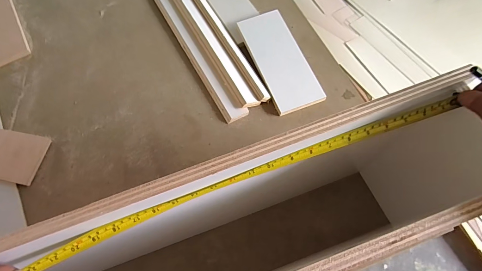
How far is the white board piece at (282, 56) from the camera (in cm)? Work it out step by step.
Endpoints: (258, 15), (303, 108)
Actual size ≈ 27.4 cm
Apparent size = √((303 − 258)² + (108 − 15)²) = 103 px
Focal length ≈ 270 px
Depth = focal length × actual size / apparent size = 270 × 27.4 / 103 = 71.8 cm
